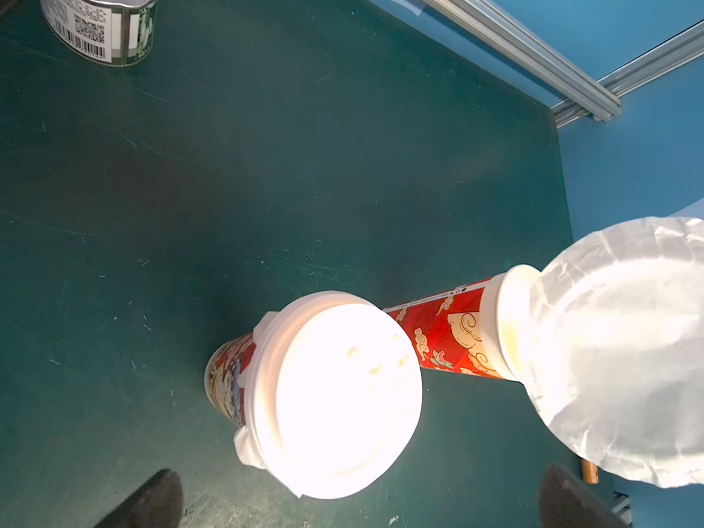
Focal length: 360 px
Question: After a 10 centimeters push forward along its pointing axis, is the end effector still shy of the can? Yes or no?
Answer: Yes

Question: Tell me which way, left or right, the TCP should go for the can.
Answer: left

